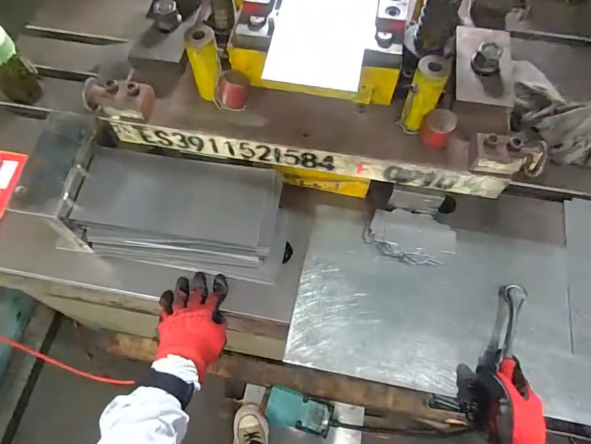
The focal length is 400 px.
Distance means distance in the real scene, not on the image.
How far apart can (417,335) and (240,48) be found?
0.480 metres

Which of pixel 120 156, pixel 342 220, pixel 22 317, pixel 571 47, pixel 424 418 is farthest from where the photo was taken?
pixel 22 317

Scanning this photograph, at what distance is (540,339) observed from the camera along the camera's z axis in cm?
58.8

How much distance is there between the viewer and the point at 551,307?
0.599 metres

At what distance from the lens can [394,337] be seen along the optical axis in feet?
1.904

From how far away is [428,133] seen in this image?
546mm

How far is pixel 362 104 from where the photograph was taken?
0.600m

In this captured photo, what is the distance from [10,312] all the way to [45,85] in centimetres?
88.5

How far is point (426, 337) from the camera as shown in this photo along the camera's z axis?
1.923 feet

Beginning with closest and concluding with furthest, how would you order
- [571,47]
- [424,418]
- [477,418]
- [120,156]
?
[477,418], [120,156], [571,47], [424,418]

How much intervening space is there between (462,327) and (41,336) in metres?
1.506

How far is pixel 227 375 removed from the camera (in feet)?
4.210

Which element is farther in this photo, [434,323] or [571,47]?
[571,47]

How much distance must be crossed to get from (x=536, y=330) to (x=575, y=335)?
2.14 inches

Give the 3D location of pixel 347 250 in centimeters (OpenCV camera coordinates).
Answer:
(8.2, 4.6, 63.9)

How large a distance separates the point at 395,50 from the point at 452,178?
0.619 feet

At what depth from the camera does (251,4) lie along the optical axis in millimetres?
566

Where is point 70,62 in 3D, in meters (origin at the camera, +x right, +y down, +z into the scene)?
(-0.432, -0.304, 0.797)

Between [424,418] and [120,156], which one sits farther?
[424,418]

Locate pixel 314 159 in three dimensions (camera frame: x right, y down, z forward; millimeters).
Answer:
(28, -89, 588)

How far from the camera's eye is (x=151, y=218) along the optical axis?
1.889 ft

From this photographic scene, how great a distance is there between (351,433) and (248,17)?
1197 millimetres
